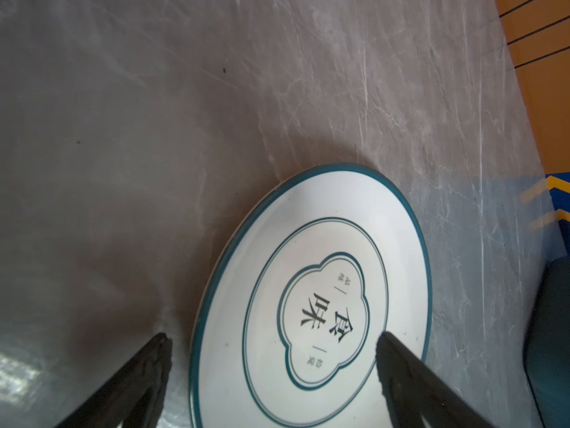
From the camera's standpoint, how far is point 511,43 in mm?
341

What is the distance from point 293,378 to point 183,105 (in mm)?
148

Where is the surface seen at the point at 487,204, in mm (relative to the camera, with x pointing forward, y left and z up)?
(298, -242, 11)

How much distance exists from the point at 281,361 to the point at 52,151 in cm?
13.8

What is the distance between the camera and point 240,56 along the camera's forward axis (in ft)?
0.405

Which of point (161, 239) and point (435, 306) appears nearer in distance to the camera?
point (161, 239)

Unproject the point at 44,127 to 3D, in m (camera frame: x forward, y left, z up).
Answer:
(0.082, 0.088, 0.029)

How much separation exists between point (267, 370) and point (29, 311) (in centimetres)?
10.4

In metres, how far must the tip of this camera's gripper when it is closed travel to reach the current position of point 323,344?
0.068

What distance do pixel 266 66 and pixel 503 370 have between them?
445 mm

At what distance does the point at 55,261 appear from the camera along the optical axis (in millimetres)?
85

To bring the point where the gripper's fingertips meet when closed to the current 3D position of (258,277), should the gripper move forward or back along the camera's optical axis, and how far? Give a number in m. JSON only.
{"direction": "forward", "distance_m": 0.029}

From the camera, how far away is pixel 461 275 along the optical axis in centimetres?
26.4

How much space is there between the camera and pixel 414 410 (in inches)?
3.23

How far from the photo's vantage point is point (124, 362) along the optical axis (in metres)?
0.097

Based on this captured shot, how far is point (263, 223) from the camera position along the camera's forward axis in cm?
11.4

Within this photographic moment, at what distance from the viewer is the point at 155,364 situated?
0.252 ft

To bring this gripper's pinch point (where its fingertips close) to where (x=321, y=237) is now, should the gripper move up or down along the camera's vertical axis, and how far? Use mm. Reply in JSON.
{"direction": "up", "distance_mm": 36}

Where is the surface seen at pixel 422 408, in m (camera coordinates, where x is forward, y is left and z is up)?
(0.075, -0.041, -0.055)

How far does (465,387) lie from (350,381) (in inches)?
7.78

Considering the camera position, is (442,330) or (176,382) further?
(442,330)

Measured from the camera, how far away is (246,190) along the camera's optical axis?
12.7cm

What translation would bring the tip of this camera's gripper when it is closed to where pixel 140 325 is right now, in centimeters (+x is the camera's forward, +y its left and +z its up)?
(0.6, 5.7, 0.5)

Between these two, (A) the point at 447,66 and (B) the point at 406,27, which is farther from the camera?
(A) the point at 447,66

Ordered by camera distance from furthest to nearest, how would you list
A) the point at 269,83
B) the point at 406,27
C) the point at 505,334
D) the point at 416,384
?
1. the point at 505,334
2. the point at 406,27
3. the point at 269,83
4. the point at 416,384

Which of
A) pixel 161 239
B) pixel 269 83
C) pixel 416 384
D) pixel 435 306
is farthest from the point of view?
pixel 435 306

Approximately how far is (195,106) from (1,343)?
0.359 feet
